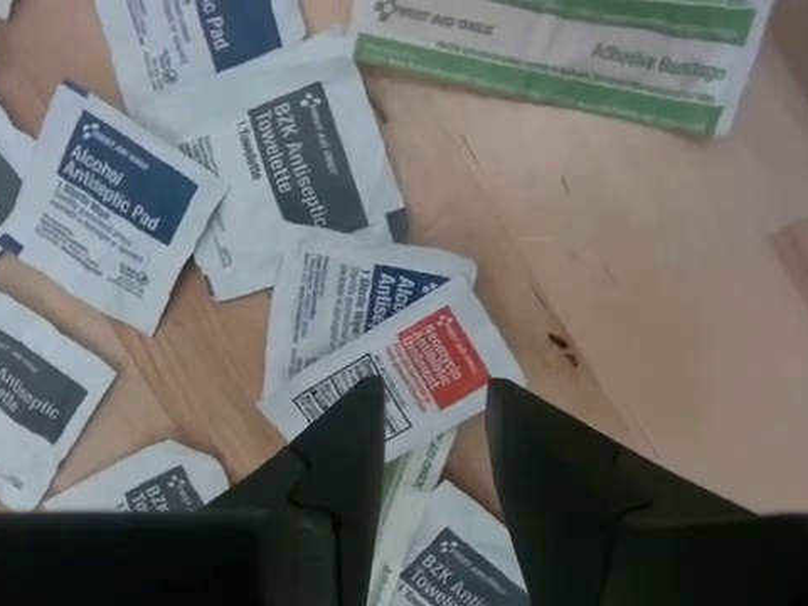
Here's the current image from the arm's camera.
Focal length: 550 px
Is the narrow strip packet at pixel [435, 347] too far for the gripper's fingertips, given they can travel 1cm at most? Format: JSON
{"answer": true}
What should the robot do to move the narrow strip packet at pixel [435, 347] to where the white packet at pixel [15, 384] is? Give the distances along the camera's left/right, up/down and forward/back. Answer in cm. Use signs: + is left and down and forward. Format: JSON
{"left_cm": 11.9, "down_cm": 1.2, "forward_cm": 2.0}
